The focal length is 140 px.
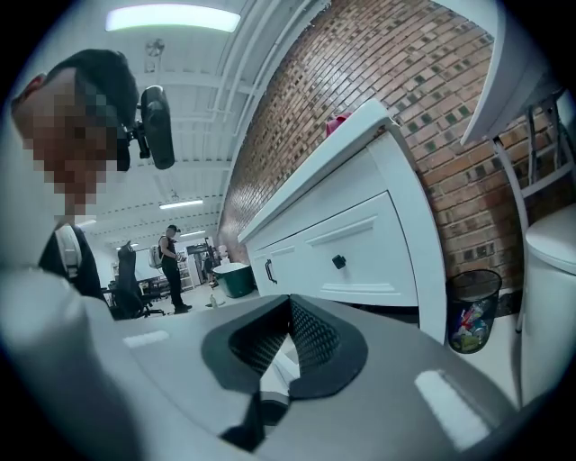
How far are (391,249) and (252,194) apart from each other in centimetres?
188.3

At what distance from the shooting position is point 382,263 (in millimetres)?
231

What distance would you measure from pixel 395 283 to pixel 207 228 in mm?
5306

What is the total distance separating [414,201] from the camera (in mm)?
167

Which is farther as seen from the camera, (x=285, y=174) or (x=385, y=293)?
(x=285, y=174)

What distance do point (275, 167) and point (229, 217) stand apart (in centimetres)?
259.6

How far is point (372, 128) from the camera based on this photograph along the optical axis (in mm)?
171

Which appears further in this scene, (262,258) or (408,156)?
(262,258)

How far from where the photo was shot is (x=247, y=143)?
5.833 feet

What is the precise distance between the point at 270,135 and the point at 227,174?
7.516 ft

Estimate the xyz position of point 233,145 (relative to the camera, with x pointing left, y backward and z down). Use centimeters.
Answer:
(112.3, -236.0, -166.5)

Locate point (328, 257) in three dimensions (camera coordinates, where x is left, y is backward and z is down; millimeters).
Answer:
(-101, -348, 77)

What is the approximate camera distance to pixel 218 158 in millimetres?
2575

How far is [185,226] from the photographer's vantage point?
4.06 meters

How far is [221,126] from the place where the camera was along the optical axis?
179.9 cm

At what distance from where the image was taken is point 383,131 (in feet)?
0.58

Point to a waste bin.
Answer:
[471, 310]

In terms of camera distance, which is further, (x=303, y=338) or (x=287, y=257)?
(x=287, y=257)
